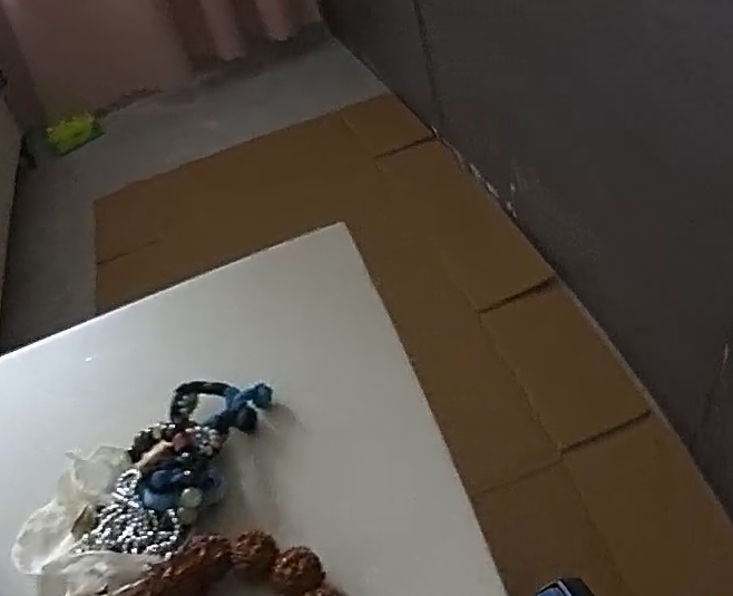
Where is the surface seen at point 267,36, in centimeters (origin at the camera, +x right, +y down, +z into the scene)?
(-22.8, -66.8, 164.5)

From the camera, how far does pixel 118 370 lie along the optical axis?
1.132ft

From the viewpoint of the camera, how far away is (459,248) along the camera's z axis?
40.93 inches

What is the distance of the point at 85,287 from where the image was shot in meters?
1.164

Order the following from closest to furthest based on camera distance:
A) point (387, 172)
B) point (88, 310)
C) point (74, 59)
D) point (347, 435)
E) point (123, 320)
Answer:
point (347, 435) < point (123, 320) < point (88, 310) < point (387, 172) < point (74, 59)

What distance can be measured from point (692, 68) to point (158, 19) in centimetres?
130.9

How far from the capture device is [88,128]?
1.602 meters

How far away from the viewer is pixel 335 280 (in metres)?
0.357

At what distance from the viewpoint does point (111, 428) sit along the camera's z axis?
0.318 meters

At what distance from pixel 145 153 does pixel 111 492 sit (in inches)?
52.48

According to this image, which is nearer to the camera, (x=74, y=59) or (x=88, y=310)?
(x=88, y=310)

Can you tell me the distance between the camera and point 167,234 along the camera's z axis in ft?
4.033

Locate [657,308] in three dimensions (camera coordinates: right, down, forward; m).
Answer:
(0.323, 0.002, 0.714)

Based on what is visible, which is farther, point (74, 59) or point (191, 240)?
point (74, 59)

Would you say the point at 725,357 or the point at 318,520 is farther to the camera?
the point at 725,357

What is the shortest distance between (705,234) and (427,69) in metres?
0.706

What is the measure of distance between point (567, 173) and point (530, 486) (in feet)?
1.236

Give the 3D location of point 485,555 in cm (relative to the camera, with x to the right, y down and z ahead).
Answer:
(4.5, 9.1, 23.5)

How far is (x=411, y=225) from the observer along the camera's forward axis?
110.4 centimetres

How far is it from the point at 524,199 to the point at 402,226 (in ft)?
0.684

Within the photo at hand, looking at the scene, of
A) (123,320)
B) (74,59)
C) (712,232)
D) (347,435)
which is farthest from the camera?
(74,59)

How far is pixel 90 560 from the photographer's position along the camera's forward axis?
0.239 metres

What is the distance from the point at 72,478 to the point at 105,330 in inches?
4.33
